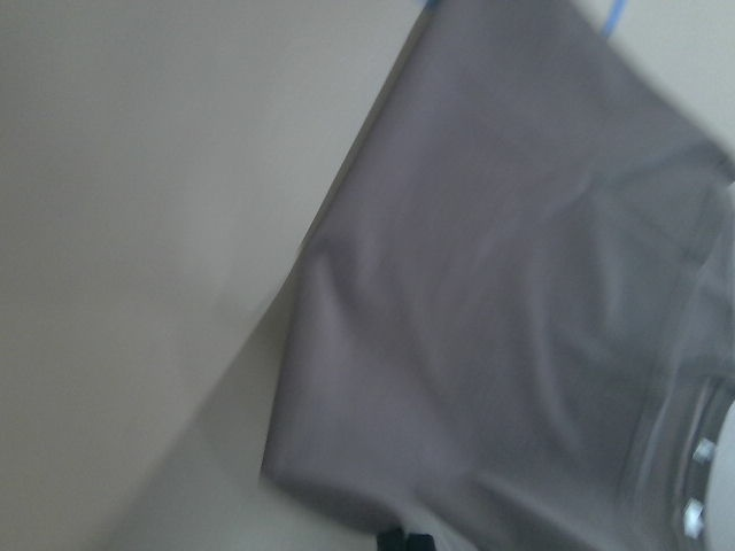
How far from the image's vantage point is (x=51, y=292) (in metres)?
0.260

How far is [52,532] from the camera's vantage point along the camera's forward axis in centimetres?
25.2

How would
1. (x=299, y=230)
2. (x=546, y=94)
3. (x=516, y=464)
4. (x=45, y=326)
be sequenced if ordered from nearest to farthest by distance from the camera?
(x=45, y=326) → (x=299, y=230) → (x=516, y=464) → (x=546, y=94)

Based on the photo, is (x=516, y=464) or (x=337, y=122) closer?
(x=337, y=122)

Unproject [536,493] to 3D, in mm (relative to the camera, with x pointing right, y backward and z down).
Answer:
(113, -359, 144)

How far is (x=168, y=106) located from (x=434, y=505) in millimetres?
277

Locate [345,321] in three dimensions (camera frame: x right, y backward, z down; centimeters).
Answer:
(-1.4, -31.6, 2.6)

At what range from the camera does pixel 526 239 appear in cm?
38.0

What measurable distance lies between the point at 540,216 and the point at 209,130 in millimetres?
232

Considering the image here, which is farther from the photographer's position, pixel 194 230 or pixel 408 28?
pixel 408 28

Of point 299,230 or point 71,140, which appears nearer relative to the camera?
point 71,140

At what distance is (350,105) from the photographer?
0.332 m

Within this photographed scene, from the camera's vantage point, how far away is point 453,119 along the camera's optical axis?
359 mm

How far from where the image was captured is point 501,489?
1.139 feet

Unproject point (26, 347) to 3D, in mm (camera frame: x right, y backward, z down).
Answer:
(-163, -254, 33)

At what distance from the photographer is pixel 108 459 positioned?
0.264 meters

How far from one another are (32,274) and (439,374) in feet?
0.764

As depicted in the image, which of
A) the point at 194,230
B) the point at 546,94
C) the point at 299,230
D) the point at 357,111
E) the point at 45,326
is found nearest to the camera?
the point at 45,326

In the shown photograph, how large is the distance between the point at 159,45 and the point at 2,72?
76 mm

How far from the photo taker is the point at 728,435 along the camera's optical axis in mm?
455

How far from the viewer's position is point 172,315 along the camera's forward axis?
28.2 centimetres

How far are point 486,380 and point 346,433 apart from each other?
106 millimetres

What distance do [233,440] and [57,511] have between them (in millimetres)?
87
